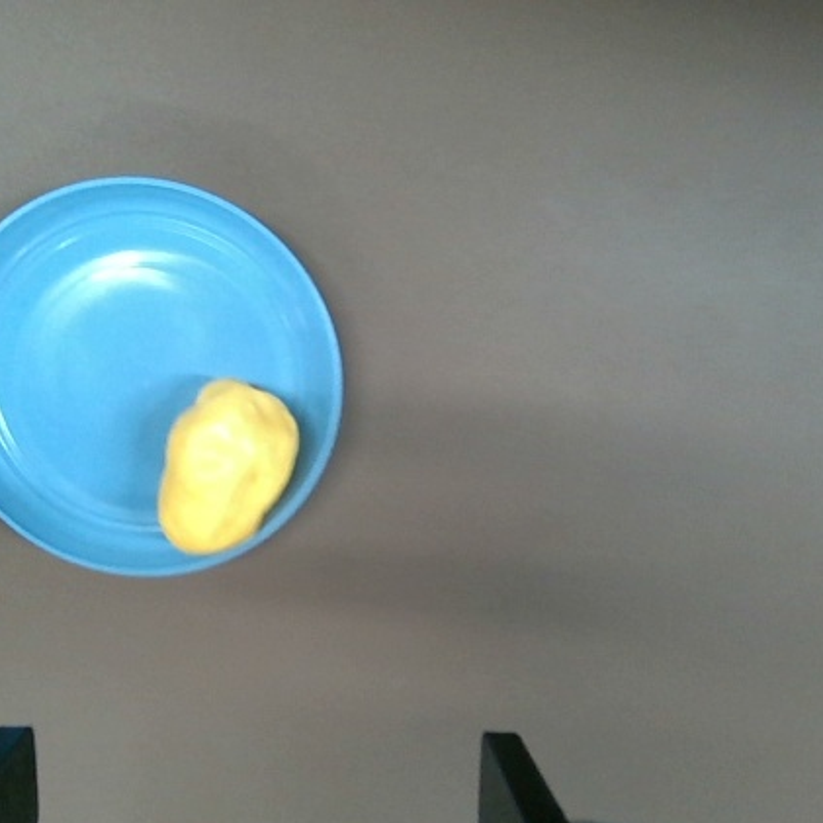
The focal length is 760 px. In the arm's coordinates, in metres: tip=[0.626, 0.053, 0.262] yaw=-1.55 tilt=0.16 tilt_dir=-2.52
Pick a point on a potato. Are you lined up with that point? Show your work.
Potato: pixel (229, 462)
Spot straight below the gripper: (250, 492)
Error right in the picture ≈ -0.010 m
Error up in the picture ≈ 0.016 m
Picture right, in the arm's axes = (cos(yaw), sin(yaw)) = (cos(-1.55), sin(-1.55)) = (0.021, -1.000)
Picture up, in the arm's axes = (-sin(yaw), cos(yaw)) = (1.000, 0.021)
Move = error right × picture right + error up × picture up = -0.010 × (0.021, -1.000) + 0.016 × (1.000, 0.021) = (0.016, 0.010) m
New position = tip + move = (0.626, 0.053) + (0.016, 0.010) = (0.642, 0.063) m
Distance to move = √(0.016² + 0.010²) = 0.019 m
Lined up (within 0.02 m)? 0.019 < 0.02, so yes
